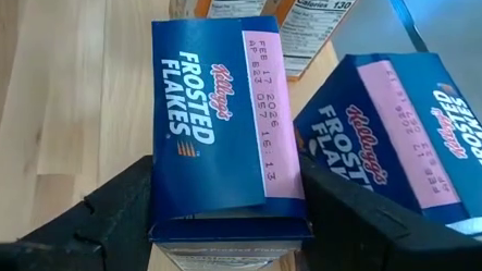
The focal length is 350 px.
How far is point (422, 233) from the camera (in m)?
0.060
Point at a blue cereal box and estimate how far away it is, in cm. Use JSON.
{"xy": [227, 196], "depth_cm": 8.5}
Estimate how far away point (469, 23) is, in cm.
204.3
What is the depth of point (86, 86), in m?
0.420
